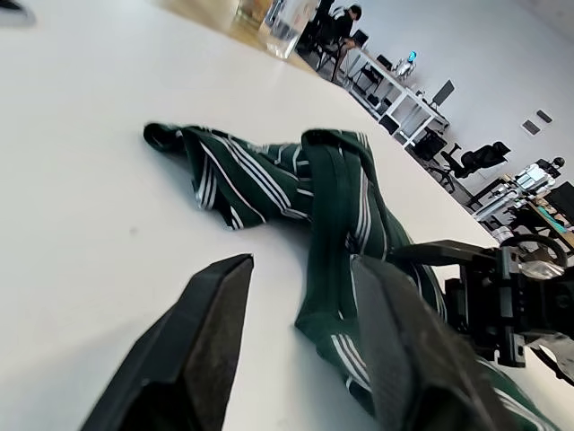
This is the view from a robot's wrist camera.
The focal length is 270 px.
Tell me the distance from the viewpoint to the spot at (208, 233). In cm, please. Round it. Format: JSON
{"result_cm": 18}
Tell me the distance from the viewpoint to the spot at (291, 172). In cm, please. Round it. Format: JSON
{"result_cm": 22}
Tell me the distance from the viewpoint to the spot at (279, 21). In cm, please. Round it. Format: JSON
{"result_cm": 58}
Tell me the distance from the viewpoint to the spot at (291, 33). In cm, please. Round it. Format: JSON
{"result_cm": 60}
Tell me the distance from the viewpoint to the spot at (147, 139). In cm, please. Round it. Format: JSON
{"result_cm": 20}
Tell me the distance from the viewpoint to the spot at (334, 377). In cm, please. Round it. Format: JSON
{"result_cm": 16}
